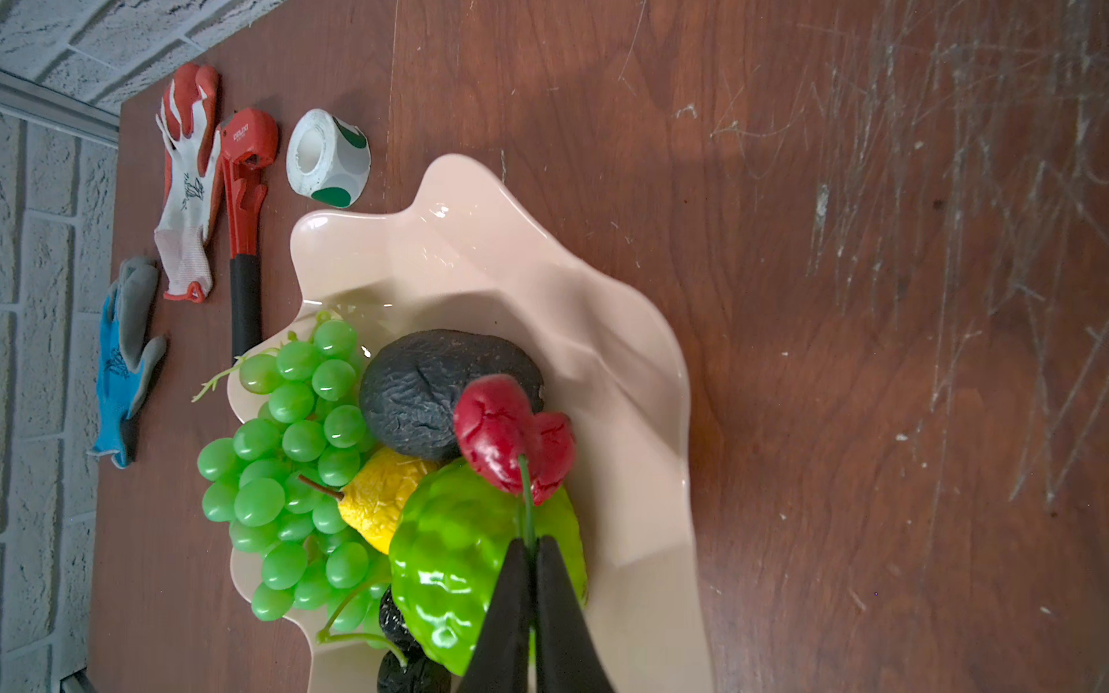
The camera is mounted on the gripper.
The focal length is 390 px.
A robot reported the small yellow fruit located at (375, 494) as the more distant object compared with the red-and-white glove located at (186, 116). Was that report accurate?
no
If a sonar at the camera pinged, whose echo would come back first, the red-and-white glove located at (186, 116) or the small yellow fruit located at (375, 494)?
the small yellow fruit
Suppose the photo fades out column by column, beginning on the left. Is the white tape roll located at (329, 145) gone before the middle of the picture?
yes
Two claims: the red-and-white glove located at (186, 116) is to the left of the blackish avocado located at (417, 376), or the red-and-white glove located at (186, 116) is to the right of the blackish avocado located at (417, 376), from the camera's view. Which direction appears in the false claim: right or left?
right
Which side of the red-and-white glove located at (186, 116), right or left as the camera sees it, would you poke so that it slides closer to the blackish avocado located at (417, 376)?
left
